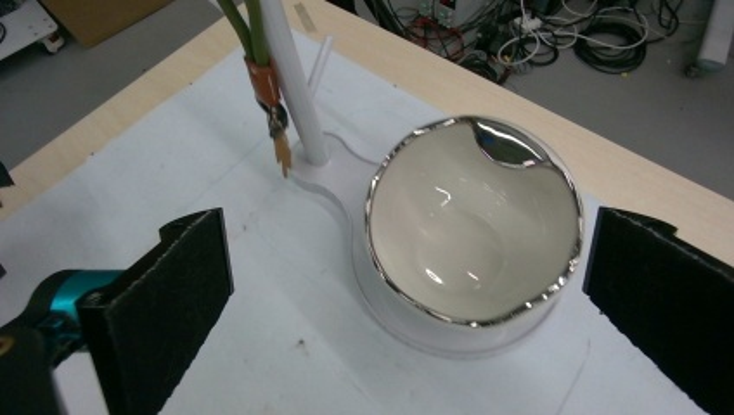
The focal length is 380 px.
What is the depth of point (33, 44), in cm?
151.1
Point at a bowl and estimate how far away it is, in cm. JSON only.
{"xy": [475, 218], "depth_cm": 29.7}
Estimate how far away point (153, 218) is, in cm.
35.0
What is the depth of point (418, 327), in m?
0.271
